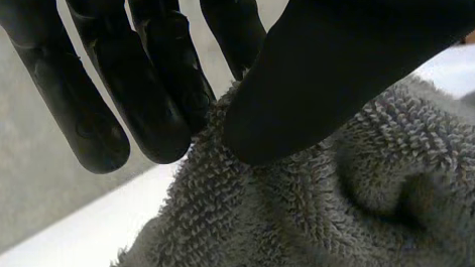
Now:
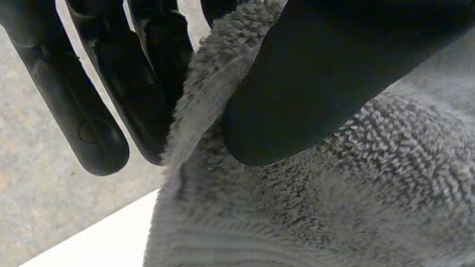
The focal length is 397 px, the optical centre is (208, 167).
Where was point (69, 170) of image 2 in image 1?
out of view
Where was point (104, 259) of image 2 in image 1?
out of view
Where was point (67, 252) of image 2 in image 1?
out of view
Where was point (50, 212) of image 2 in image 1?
out of view
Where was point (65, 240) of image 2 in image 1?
out of view
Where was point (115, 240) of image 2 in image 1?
out of view
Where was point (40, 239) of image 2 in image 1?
out of view
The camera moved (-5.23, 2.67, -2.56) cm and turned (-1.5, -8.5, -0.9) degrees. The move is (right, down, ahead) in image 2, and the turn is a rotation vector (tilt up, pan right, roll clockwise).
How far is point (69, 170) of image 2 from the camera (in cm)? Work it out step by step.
In image 1: out of view, so can't triangulate
Depth by eye ~ 69.9 cm
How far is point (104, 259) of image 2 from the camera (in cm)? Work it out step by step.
In image 1: out of view, so can't triangulate
Depth by eye ~ 58.8 cm
